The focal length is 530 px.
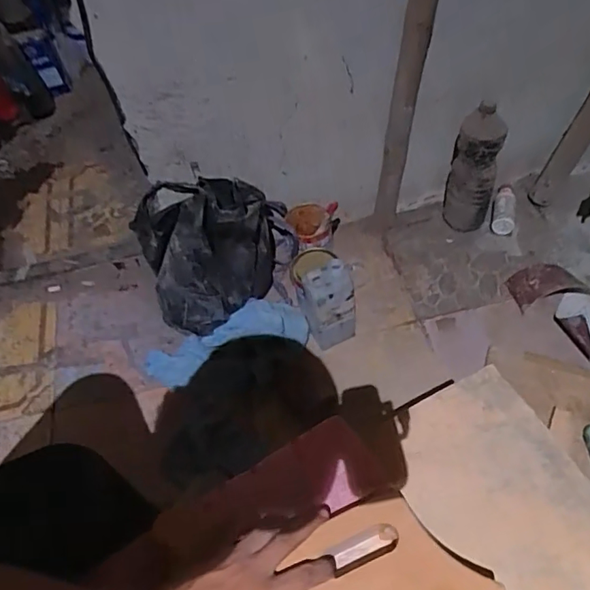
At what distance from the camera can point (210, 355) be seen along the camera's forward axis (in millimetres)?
1115

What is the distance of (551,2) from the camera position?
3.648ft

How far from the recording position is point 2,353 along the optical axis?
1.226m

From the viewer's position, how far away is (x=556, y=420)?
0.975 m

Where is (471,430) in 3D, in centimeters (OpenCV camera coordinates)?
(20.0, 15.3, 57.4)

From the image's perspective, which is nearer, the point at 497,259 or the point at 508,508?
the point at 508,508

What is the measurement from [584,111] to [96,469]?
1.201m

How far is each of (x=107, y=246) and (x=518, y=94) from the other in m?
1.037

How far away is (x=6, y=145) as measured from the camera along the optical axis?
1.655m

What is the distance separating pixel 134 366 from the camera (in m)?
1.167

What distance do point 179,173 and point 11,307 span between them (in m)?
0.510

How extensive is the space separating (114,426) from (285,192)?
65.6 centimetres

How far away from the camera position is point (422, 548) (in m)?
0.459

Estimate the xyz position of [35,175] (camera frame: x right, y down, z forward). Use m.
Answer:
(-0.724, -0.327, 1.630)

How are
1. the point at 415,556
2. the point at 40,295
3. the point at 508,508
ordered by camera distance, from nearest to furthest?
the point at 415,556 < the point at 508,508 < the point at 40,295

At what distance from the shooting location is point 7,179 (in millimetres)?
1630

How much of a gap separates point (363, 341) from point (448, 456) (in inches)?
23.55

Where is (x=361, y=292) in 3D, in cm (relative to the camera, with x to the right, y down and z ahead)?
(15.2, -0.2, 121.3)

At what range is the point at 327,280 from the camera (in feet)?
3.325

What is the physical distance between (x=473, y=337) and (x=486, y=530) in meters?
0.661

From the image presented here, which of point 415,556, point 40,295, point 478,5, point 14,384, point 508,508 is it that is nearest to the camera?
point 415,556

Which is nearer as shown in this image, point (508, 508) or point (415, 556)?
point (415, 556)

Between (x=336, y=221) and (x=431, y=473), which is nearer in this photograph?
(x=431, y=473)
